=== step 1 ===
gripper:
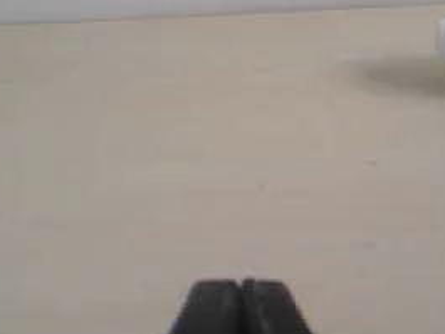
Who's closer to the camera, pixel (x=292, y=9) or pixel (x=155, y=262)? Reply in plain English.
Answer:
Pretty sure it's pixel (x=155, y=262).
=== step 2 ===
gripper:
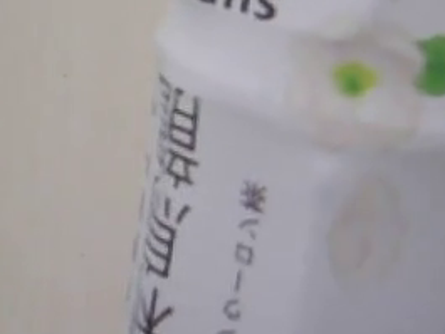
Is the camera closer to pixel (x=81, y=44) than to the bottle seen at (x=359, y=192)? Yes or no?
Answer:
no
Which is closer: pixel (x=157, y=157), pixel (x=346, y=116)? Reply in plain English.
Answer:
Going with pixel (x=346, y=116).
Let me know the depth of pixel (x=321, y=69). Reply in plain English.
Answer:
Roughly 9.7 cm.
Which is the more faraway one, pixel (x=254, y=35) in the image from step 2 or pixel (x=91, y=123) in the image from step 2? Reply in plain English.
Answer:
Pixel (x=91, y=123) in the image from step 2 is the farther one.
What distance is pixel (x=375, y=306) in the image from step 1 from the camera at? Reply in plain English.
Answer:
The camera is 39.0 cm from pixel (x=375, y=306) in the image from step 1.
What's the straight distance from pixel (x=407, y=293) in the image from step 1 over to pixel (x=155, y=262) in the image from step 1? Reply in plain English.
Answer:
Roughly 12.7 cm.
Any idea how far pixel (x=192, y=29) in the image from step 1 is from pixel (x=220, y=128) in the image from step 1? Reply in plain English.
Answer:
Somewhere around 15.8 cm.
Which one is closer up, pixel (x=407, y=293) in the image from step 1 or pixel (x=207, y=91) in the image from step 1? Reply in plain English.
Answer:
Going with pixel (x=407, y=293) in the image from step 1.
